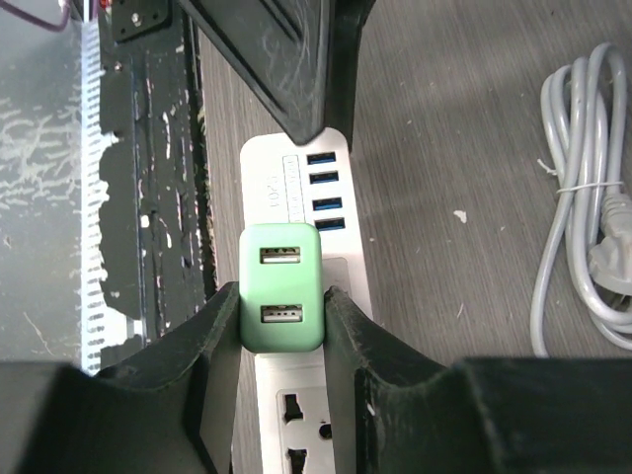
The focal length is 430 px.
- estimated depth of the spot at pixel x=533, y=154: 0.30 m
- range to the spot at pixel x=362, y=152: 0.33 m
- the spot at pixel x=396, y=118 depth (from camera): 0.33 m
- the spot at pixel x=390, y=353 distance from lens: 0.09 m
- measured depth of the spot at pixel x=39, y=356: 0.37 m
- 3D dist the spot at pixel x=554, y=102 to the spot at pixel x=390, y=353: 0.25 m
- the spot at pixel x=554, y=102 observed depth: 0.27 m
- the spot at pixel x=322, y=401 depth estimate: 0.16 m
